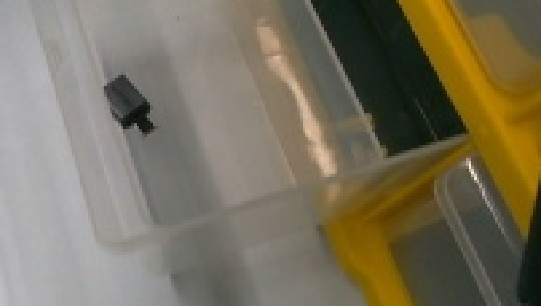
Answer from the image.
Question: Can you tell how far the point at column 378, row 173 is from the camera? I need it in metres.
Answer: The depth is 0.169m.

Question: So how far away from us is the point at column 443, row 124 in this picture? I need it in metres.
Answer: The camera is 0.252m from the point at column 443, row 124.

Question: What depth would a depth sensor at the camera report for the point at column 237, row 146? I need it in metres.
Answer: 0.268m.

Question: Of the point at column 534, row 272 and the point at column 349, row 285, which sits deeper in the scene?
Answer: the point at column 349, row 285

